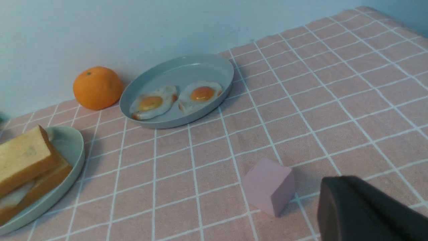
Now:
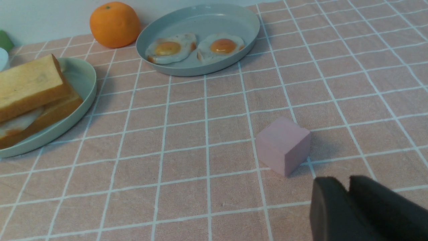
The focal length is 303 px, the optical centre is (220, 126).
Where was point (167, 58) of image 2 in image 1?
[150, 113]
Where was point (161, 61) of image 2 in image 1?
[144, 117]
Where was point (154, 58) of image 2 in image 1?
[138, 114]
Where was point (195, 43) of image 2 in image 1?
[176, 94]
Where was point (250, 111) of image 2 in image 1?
[235, 154]
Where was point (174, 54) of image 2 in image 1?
[156, 108]
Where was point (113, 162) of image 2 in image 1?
[107, 225]
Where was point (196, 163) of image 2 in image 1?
[188, 215]
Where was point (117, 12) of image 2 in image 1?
[98, 76]
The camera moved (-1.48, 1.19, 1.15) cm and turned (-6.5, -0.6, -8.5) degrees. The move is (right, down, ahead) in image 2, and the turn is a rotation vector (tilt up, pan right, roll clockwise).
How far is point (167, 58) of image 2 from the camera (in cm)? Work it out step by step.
In image 1: (150, 113)
Lens distortion: small
Corrected for the turn = (150, 113) rotated by (6.5, 0.6, 8.5) degrees = (158, 68)
Disparity in y = 68 - 58 = 10 px
Pixels from centre = 68 - 126 = -58 px
Depth = (focal length * move down - pixels from centre * move ahead) / disparity = (303 * 1.19 - (-58) * 1.15) / 10 = (360.57 - (-66.7)) / 10 = 427.27 / 10 = 42.7 cm
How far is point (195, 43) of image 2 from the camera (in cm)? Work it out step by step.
In image 1: (176, 94)
Lens distortion: small
Corrected for the turn = (176, 94) rotated by (6.5, 0.6, 8.5) degrees = (186, 53)
Disparity in y = 53 - 43 = 10 px
Pixels from centre = 53 - 126 = -73 px
Depth = (focal length * move down - pixels from centre * move ahead) / disparity = (303 * 1.19 - (-73) * 1.15) / 10 = (360.57 - (-83.95)) / 10 = 444.52 / 10 = 44.5 cm
